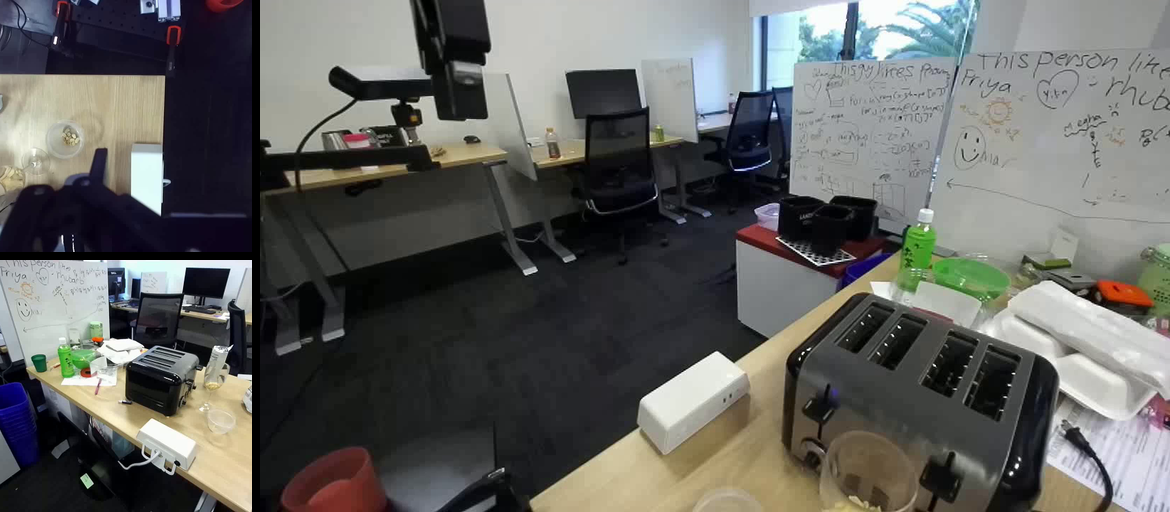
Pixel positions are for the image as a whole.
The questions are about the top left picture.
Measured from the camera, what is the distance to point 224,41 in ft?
4.351

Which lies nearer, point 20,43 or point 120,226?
point 120,226

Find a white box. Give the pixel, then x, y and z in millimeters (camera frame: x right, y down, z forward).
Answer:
(147, 178), at (53, 129, 624)

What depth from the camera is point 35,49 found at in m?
1.246

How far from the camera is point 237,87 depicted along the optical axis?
4.459ft

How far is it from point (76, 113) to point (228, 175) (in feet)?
3.581

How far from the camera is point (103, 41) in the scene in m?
0.644

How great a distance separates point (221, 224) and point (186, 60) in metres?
1.354

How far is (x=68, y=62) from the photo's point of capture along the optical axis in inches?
55.27

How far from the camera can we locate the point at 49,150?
69.8cm

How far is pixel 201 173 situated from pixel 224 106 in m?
0.396

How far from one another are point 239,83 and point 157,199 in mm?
982

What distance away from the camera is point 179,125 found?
141.6 centimetres

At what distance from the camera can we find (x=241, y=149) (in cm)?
141.0

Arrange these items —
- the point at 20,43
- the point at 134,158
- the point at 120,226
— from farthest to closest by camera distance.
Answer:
the point at 20,43 > the point at 134,158 > the point at 120,226

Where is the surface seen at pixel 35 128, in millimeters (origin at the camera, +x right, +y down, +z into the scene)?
(-241, 6, 689)

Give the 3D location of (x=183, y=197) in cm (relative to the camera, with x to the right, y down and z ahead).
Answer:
(33.2, 41.4, 148.2)

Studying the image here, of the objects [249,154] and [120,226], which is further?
[249,154]
